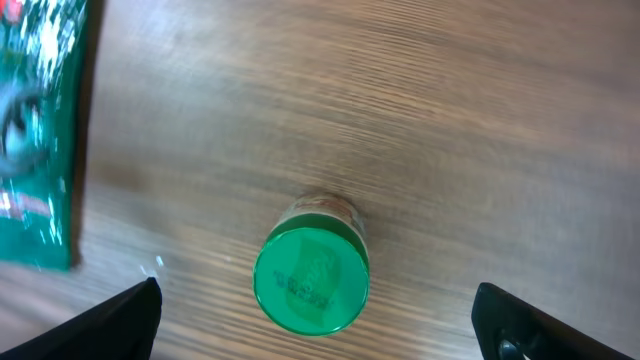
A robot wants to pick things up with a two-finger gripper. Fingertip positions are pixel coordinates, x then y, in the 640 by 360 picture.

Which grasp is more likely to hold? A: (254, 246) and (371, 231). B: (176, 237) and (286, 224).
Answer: A

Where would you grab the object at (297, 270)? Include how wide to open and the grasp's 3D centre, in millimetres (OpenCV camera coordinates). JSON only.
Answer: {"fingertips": [[249, 242], [384, 278]], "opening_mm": 84, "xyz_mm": [0, 49, 194]}

